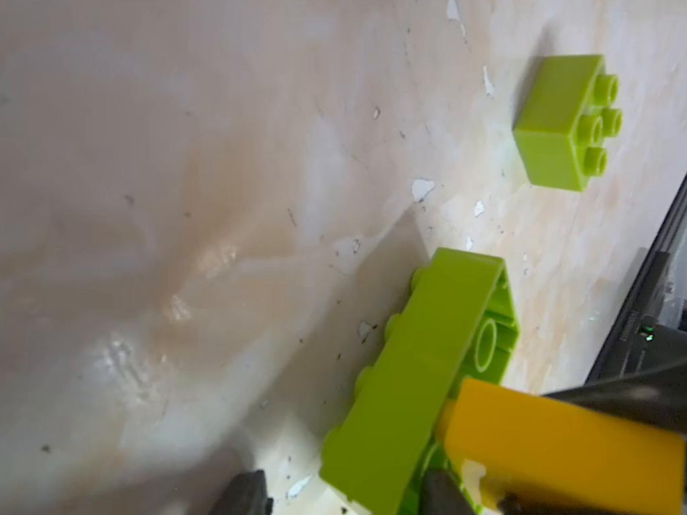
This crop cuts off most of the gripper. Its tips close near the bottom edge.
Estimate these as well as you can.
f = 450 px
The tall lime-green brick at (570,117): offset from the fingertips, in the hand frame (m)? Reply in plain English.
0.075 metres to the right, 0.057 metres up and 0.081 metres forward to reach the tall lime-green brick at (570,117).
